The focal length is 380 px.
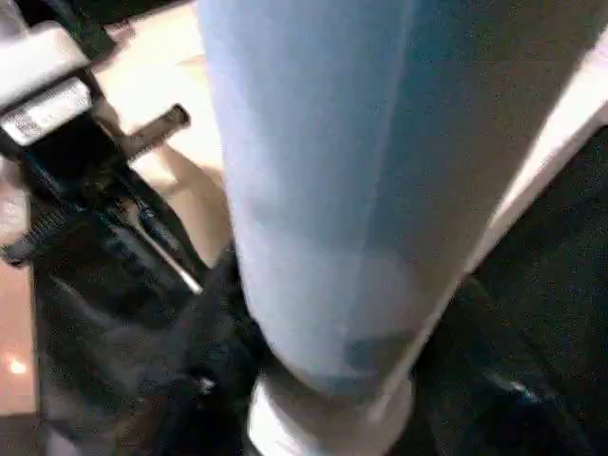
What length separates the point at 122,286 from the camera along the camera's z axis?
0.233 m

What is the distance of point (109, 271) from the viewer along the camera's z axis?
0.790 ft

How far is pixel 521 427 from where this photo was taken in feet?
0.190

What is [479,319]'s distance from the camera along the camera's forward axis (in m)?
0.071

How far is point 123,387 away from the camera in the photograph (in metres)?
0.191

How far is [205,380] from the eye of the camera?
61mm

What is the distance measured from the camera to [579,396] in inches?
6.61

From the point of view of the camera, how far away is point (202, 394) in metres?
0.060

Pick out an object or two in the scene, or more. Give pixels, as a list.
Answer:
- leg (323, 190)
